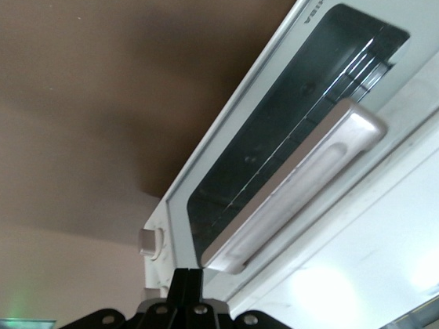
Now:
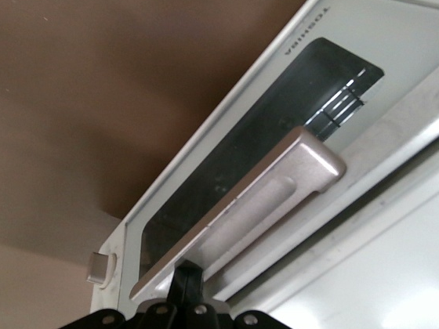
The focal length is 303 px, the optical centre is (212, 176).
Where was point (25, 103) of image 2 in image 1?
[67, 98]
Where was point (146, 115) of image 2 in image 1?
[175, 97]
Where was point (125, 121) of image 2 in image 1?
[156, 105]
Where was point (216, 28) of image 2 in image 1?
[234, 5]
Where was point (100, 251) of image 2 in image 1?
[146, 227]
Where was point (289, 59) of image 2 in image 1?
[310, 28]
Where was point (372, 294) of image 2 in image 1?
[406, 231]
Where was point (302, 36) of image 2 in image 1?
[320, 3]
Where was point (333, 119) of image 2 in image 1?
[358, 78]
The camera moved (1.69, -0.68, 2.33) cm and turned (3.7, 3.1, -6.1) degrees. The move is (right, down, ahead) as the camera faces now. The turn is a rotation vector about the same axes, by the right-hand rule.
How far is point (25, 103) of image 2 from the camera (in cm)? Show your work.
Match in image 1: (67, 98)
Lens distortion: small
Without the rotation = (67, 98) rotated by (-3.7, -3.1, 6.1) degrees = (57, 101)
Disparity in x = 57 − 25 = 32 px
Pixels from centre = 57 − 212 = -155 px
Depth = (focal length × move right − pixels from centre × move ahead) / disparity = (303 × 1.69 − (-155) × 2.33) / 32 = (512.07 − (-361.15)) / 32 = 873.22 / 32 = 27.3 cm
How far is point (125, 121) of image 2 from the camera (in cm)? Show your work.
Match in image 1: (156, 105)
Lens distortion: small
Without the rotation = (156, 105) rotated by (-3.7, -3.1, 6.1) degrees = (147, 118)
Disparity in x = 147 − 125 = 22 px
Pixels from centre = 147 − 212 = -65 px
Depth = (focal length × move right − pixels from centre × move ahead) / disparity = (303 × 1.69 − (-65) × 2.33) / 22 = (512.07 − (-151.45)) / 22 = 663.52 / 22 = 30.2 cm
